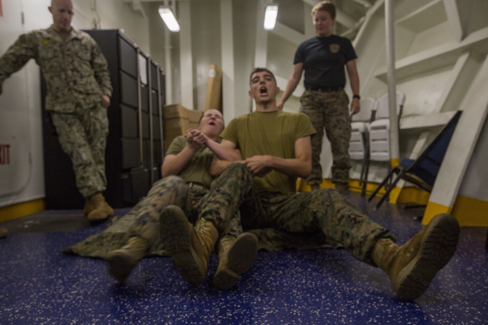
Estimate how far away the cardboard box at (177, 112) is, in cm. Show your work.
Opposite edges: (163, 112), (187, 112)
True size ≈ 35.6 cm
Size in the image = 187 − 163 = 24 px
Focal length ≈ 290 px
Distance = focal length × true size / size in the image = 290 × 35.6 / 24 = 430.2 cm
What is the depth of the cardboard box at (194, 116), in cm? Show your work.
Opposite edges: (187, 112), (203, 112)
True size ≈ 26.4 cm
Size in the image = 203 − 187 = 16 px
Distance = focal length × true size / size in the image = 290 × 26.4 / 16 = 478.5 cm
